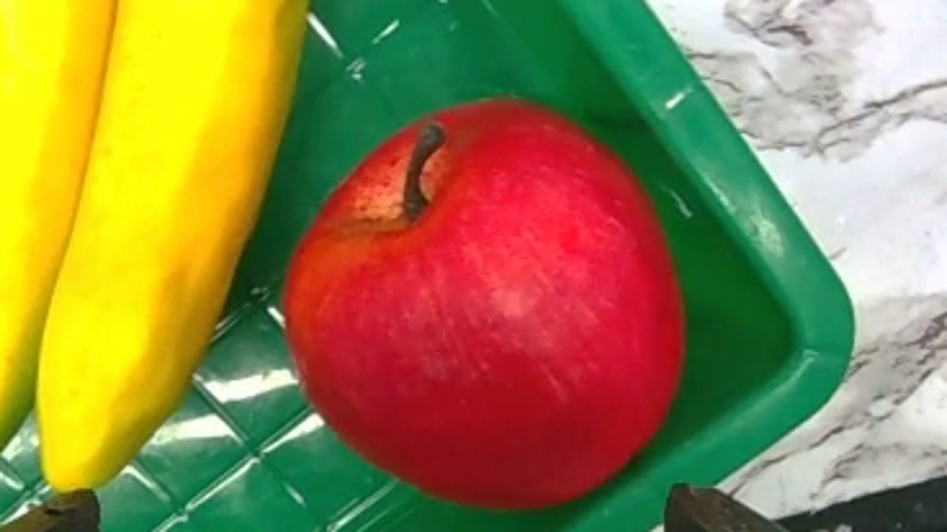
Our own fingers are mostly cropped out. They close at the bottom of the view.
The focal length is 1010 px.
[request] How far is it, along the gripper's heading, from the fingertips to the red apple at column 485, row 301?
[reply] 3.6 cm
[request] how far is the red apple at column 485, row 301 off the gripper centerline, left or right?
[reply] 1.5 cm right
